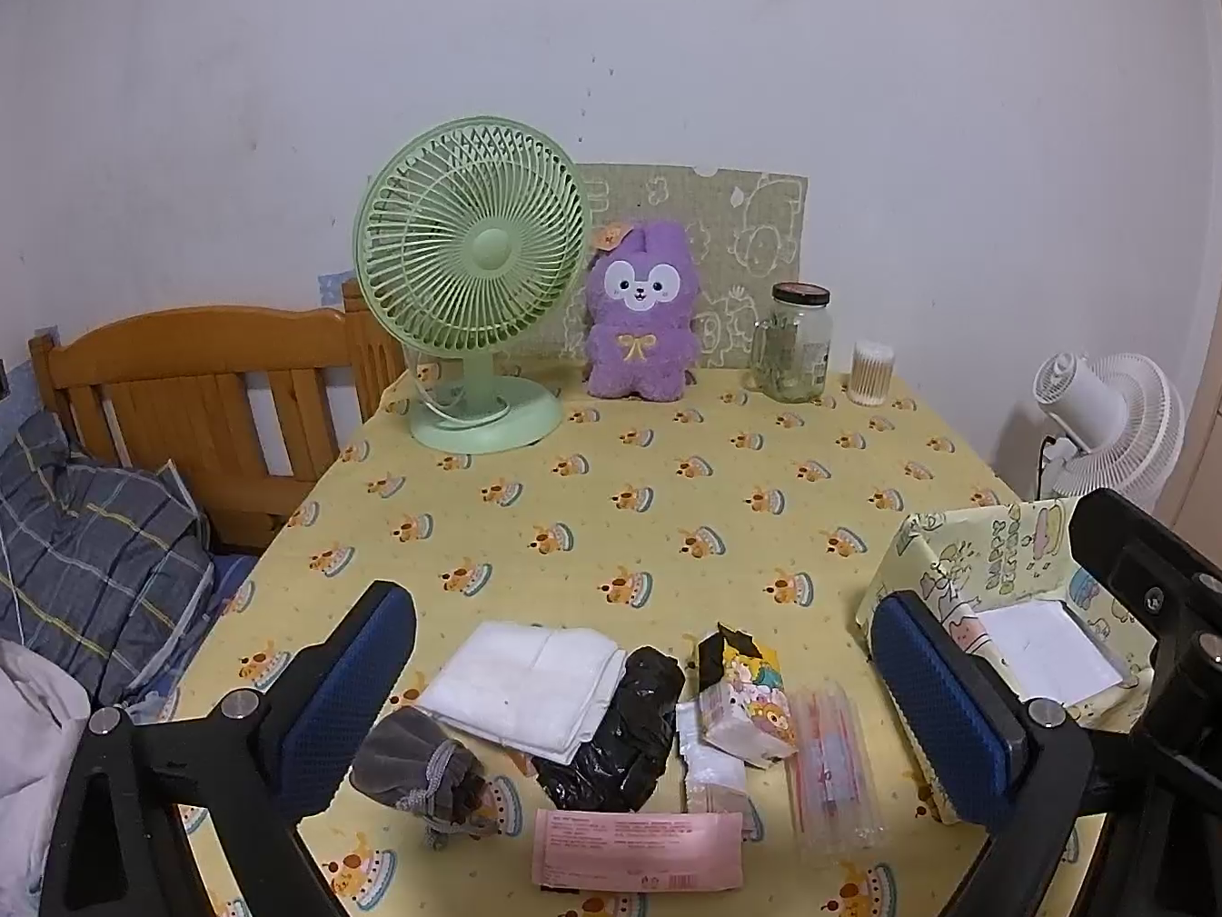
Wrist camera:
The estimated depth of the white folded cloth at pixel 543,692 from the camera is 24 cm.
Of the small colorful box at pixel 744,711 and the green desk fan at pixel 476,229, the green desk fan is taller.
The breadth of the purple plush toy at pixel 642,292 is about 12 cm.
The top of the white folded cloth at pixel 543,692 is 5 cm above the work surface.
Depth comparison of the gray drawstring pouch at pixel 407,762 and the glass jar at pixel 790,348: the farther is the glass jar.
